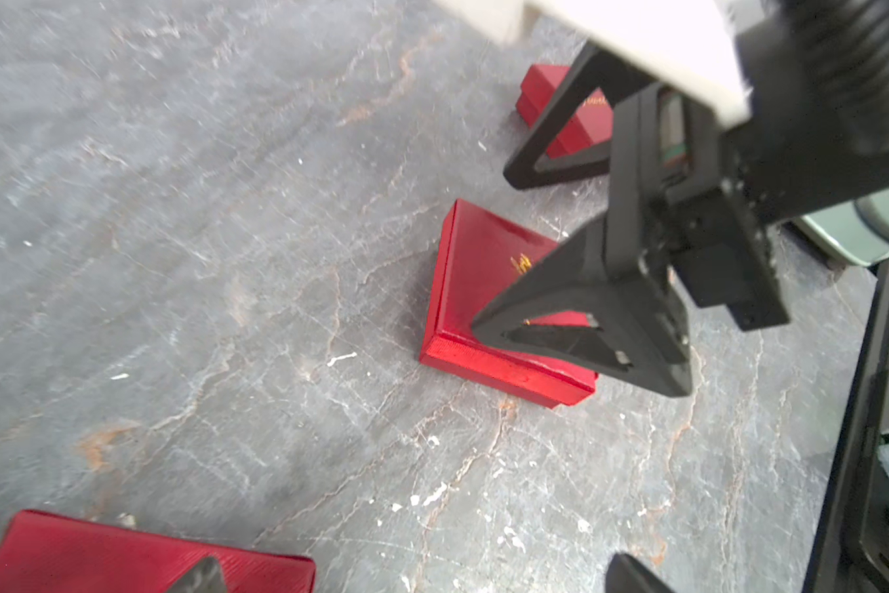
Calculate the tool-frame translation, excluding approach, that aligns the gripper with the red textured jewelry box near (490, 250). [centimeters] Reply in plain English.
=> Just 4.0 centimetres right and 1.5 centimetres up.
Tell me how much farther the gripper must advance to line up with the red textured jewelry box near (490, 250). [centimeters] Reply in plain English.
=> Roughly 16.0 centimetres ahead of the tips.
